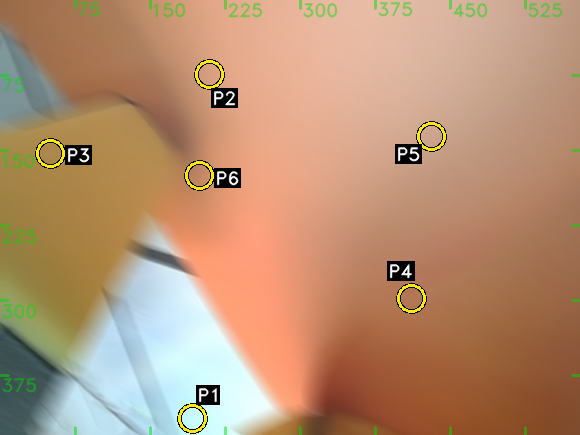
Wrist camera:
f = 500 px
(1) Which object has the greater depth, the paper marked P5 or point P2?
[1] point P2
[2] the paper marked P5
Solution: 1
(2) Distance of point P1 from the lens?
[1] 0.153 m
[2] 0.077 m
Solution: 1
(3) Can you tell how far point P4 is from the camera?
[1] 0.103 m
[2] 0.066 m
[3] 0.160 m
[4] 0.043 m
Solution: 2
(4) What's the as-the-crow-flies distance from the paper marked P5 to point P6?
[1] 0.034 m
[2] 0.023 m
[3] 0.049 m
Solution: 3
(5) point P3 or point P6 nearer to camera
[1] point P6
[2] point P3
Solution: 2
